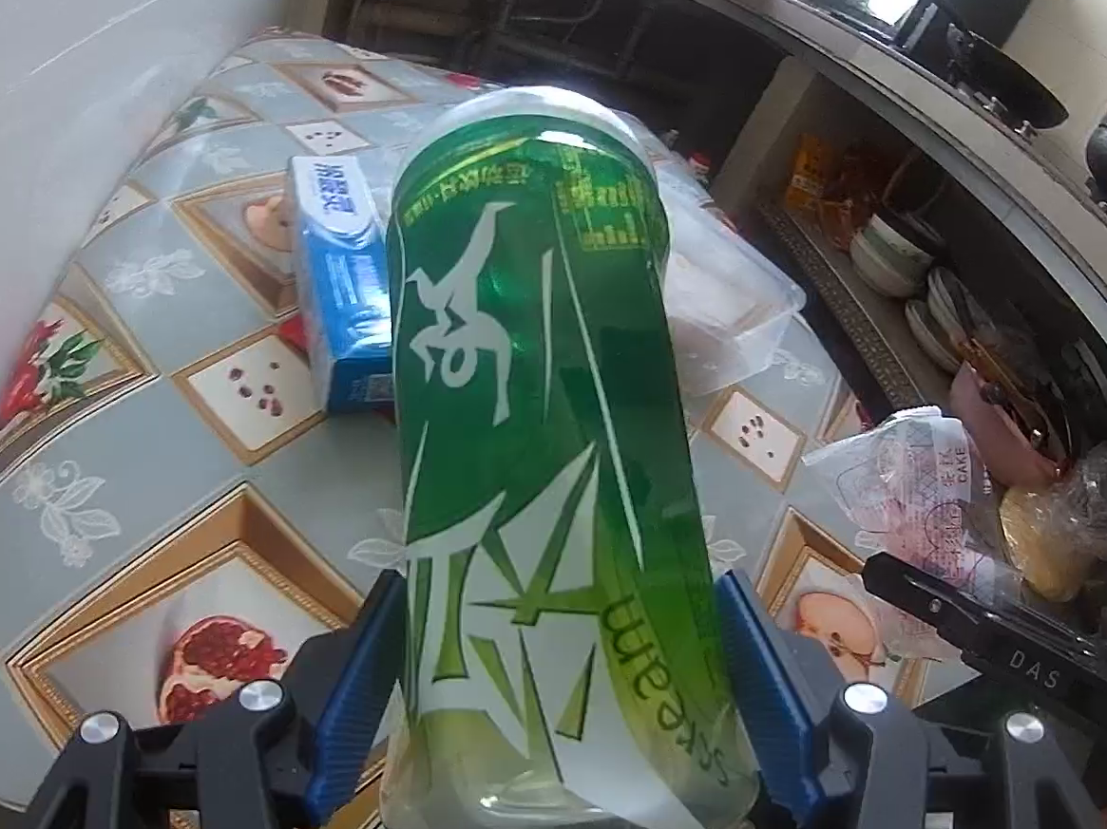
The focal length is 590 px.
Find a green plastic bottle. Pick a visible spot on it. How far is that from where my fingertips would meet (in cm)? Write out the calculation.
Where the fingertips would meet: at (552, 594), depth ≈ 13.1 cm
Green plastic bottle: at (572, 776), depth ≈ 7.5 cm
Forward = object depth - fingertip depth = 7.5 - 13.1 = -5.6 cm
Right of the fingertips ≈ 0.3 cm
Down from the fingertips ≈ 1.4 cm
Total distance = √(forward² + right² + down²) = √((-5.6)² + 0.3² + 1.4²) = 5.8 cm
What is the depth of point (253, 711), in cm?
6.9
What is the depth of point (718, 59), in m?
1.331
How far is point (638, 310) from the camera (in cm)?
11.0
